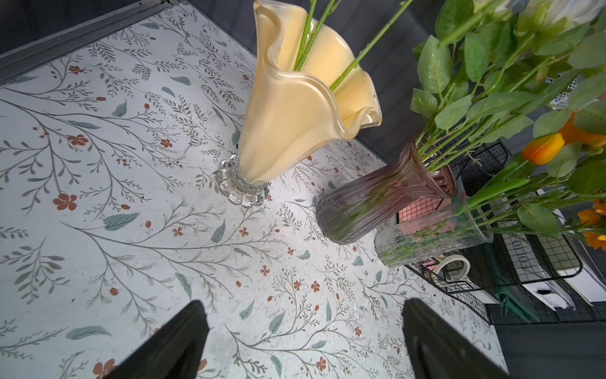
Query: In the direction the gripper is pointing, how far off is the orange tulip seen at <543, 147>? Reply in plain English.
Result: Moving straight along its axis, the tool tip reaches the level of the orange tulip seen at <543, 147> after 23.9 cm.
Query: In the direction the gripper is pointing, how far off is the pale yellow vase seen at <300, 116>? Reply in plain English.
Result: Moving straight along its axis, the tool tip reaches the level of the pale yellow vase seen at <300, 116> after 13.3 cm.
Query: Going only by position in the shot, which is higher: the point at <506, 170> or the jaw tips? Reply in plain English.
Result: The point at <506, 170> is higher in the shot.
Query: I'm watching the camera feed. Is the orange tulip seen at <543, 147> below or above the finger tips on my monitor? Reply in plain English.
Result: In the image, the orange tulip seen at <543, 147> is above the finger tips.
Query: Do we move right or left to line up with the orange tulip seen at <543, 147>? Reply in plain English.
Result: Compared with the jaws, the orange tulip seen at <543, 147> is off to the right.
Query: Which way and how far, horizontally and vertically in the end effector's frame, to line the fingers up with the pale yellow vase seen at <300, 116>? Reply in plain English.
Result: To line the gripper up with the pale yellow vase seen at <300, 116> in its own frame, it should move 0.2 cm left and 5.7 cm up.
